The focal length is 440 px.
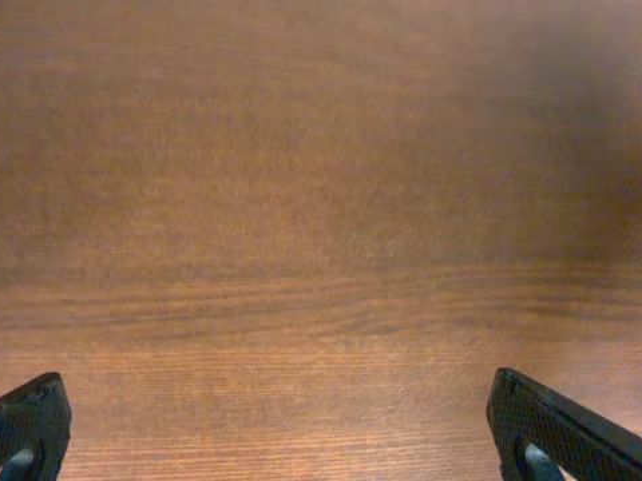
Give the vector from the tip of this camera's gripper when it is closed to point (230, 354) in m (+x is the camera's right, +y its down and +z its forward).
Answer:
(-0.042, 0.031, 0.147)

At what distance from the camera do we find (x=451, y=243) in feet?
0.97

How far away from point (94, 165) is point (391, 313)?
0.20 meters

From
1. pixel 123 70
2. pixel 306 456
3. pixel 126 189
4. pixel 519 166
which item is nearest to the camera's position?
pixel 306 456

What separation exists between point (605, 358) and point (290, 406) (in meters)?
0.21

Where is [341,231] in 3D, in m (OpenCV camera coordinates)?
(0.012, -0.006, 0.280)

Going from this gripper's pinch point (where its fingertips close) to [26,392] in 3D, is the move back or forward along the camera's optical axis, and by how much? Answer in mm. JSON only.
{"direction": "back", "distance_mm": 18}

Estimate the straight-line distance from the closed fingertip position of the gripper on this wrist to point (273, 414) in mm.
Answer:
157

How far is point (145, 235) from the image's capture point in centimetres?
25.1

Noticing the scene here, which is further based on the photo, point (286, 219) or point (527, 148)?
point (527, 148)

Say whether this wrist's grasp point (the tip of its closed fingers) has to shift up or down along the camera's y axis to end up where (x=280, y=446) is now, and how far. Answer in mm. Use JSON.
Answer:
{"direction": "down", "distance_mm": 78}

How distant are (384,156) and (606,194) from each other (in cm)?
17.0

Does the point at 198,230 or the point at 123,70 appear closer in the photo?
the point at 198,230

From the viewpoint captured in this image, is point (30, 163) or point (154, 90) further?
point (154, 90)

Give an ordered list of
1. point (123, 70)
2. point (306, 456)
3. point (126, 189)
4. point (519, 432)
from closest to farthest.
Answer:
point (519, 432) < point (306, 456) < point (126, 189) < point (123, 70)

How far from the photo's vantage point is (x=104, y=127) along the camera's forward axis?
265mm

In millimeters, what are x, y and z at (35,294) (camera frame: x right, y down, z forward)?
(-159, 30, 227)

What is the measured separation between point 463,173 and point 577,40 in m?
0.18

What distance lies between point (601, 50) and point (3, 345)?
0.48m

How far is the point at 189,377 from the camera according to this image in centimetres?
23.3

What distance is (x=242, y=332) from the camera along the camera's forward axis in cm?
24.7

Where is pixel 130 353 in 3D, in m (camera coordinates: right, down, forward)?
(-0.105, 0.062, 0.230)

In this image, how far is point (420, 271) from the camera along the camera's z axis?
0.28 m

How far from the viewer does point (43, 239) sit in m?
0.24

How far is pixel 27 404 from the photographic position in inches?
2.97

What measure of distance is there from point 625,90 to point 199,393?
39.8 centimetres

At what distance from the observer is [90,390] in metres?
0.22
